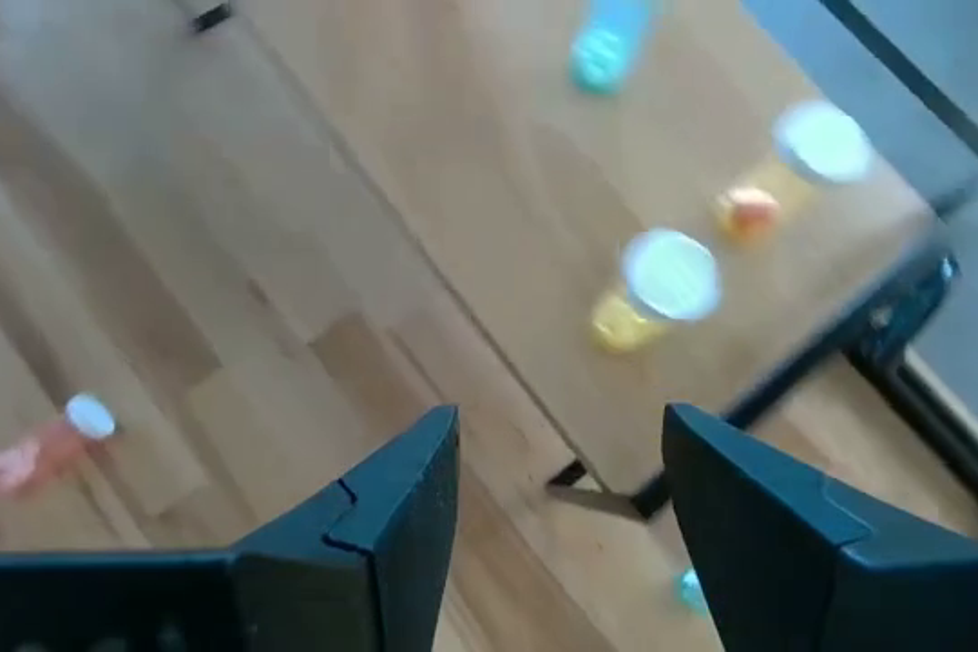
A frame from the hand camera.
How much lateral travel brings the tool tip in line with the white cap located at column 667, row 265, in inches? 1.3 in to the right
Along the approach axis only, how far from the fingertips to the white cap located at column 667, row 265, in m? about 0.071 m
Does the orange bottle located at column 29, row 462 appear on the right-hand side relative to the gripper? nope
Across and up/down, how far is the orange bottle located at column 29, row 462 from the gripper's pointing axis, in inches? 11.1 in to the left, 5.1 in down
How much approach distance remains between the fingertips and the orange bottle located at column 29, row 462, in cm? about 18.0 cm
